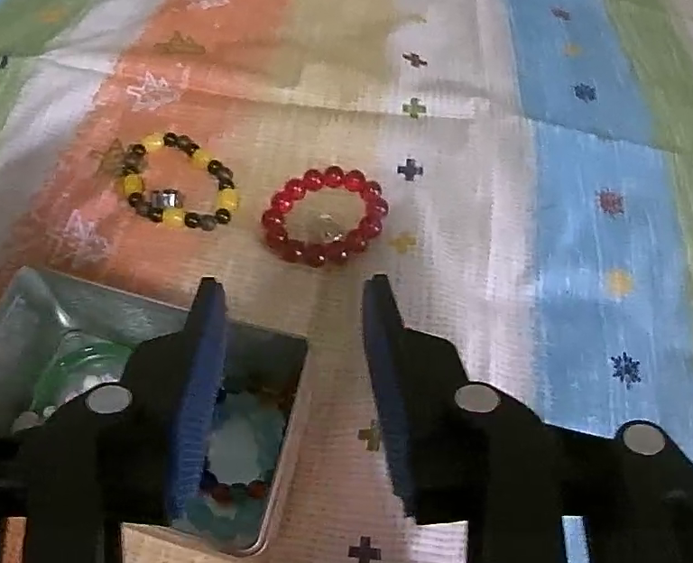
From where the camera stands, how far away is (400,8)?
44.1 centimetres

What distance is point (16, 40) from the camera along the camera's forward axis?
395 mm

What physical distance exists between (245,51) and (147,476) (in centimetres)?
39.5

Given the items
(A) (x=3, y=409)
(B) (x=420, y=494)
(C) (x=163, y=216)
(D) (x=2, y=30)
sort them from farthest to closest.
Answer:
(D) (x=2, y=30)
(C) (x=163, y=216)
(A) (x=3, y=409)
(B) (x=420, y=494)

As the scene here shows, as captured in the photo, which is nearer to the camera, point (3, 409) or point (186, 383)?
point (186, 383)

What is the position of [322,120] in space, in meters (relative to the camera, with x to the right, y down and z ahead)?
(-0.016, -0.109, 0.367)

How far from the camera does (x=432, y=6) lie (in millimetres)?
445

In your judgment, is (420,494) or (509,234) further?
(509,234)

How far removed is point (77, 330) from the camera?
27.0 centimetres

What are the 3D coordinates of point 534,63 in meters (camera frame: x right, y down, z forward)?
(0.159, -0.173, 0.415)

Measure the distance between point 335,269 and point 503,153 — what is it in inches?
5.56

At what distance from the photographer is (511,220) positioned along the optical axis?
0.333m

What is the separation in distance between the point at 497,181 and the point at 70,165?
0.282m

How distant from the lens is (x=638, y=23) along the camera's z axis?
0.466 m

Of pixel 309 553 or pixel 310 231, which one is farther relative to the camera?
pixel 310 231

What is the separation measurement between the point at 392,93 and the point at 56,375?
0.290 meters

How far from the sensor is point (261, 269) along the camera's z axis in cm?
31.3

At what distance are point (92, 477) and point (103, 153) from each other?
0.324m

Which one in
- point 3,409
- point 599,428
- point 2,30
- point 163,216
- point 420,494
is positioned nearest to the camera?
point 420,494

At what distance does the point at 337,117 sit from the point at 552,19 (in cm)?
25.2

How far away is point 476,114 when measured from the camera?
0.371 metres

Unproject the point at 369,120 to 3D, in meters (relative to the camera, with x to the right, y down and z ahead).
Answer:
(0.016, -0.109, 0.368)

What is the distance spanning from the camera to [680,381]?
0.287 meters
